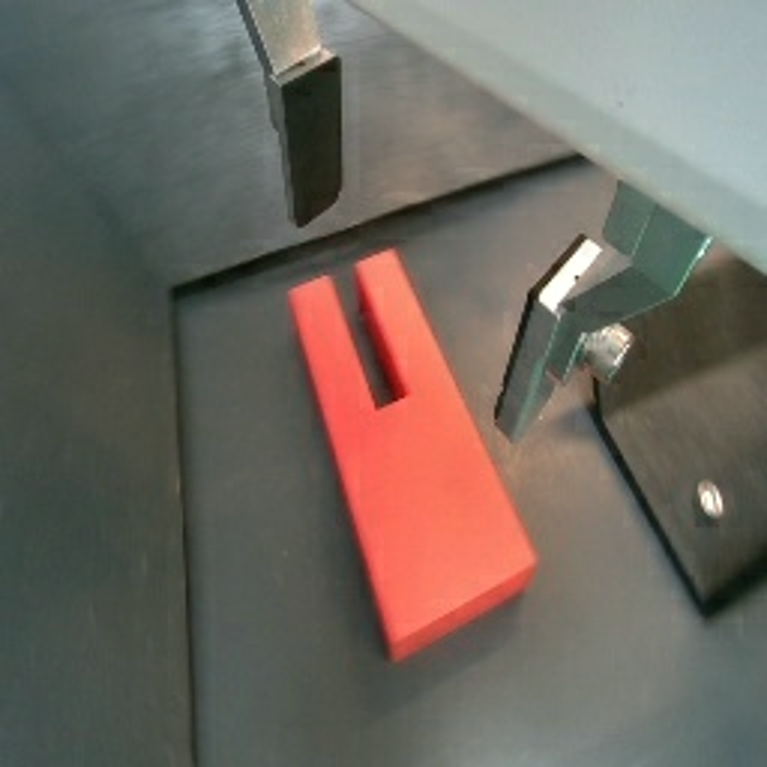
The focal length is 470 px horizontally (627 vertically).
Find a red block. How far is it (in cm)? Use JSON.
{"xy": [441, 537], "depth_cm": 19.0}
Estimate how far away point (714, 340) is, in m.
0.238
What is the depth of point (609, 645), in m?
0.191
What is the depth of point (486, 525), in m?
0.192
